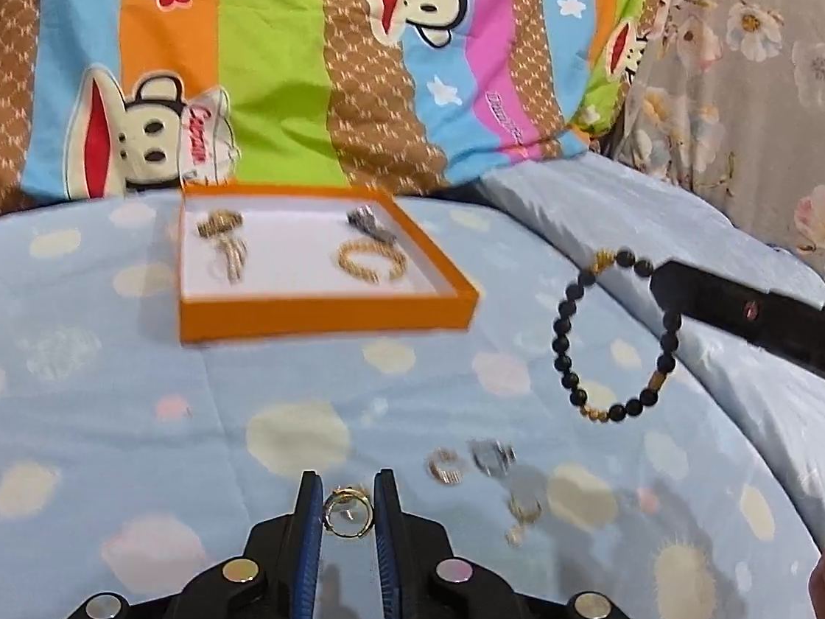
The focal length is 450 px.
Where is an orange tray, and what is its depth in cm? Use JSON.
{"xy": [324, 317], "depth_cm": 28.5}
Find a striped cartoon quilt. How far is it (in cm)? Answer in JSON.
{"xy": [272, 35], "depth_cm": 47.5}
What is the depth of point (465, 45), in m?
0.618
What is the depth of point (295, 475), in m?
0.216
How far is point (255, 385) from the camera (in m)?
0.255
